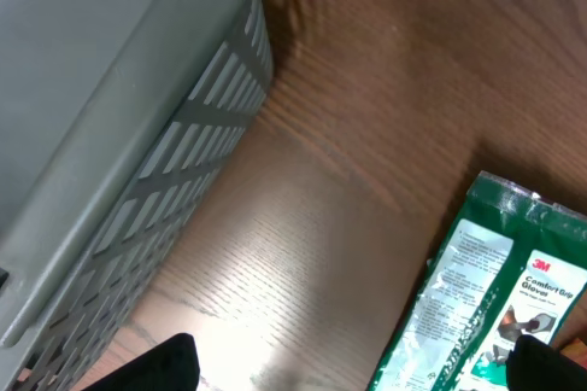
> What's the vertical misalignment between the gripper heading and the grey slatted basket at (27, 363), seen in the wrist cam? (Unit: inches)
down by 2.3 inches
> what sideways move puts the gripper in line with the green package at (524, 251)? (Unit: inches)
right by 6.0 inches
> From the camera, how far is the green package at (524, 251)? (Unit: inches)
approximately 13.5 inches
> How far does the arm still need to advance before the fingertips are even with the grey slatted basket at (27, 363)? (Unit: inches)
approximately 2.0 inches
